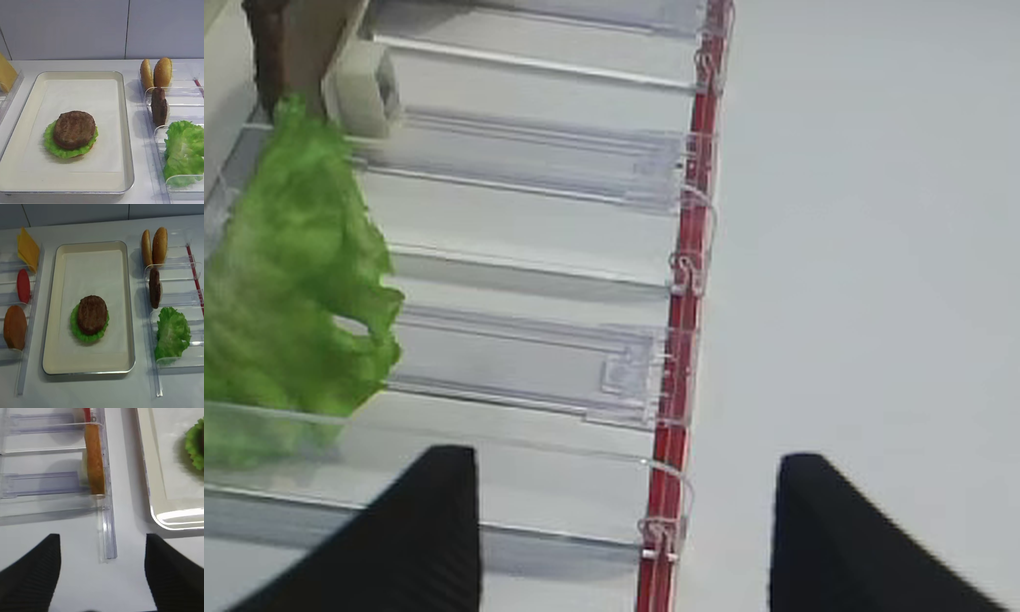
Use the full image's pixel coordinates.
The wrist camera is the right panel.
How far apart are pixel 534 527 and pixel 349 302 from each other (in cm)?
9.1

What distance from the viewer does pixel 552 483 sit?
1.020 ft

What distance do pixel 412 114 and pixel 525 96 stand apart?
50mm

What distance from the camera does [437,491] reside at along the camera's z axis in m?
0.103

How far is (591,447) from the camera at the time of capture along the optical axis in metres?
0.321

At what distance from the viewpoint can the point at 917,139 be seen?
0.417m

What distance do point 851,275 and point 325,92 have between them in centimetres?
21.7

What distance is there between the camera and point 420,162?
1.295 feet

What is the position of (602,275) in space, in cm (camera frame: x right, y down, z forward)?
(-0.3, -1.2, 36.1)

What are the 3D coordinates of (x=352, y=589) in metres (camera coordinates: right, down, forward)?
(-0.022, 0.024, 0.083)

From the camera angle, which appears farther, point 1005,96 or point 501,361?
point 1005,96

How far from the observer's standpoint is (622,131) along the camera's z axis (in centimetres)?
41.2

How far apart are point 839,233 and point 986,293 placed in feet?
0.199

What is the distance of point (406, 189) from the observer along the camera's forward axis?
1.266ft

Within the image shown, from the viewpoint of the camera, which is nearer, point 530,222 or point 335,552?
point 335,552

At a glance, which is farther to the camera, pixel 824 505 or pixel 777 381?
pixel 777 381

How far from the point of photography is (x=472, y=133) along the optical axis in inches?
16.05

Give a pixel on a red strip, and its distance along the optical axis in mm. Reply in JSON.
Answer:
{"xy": [682, 389], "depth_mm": 331}
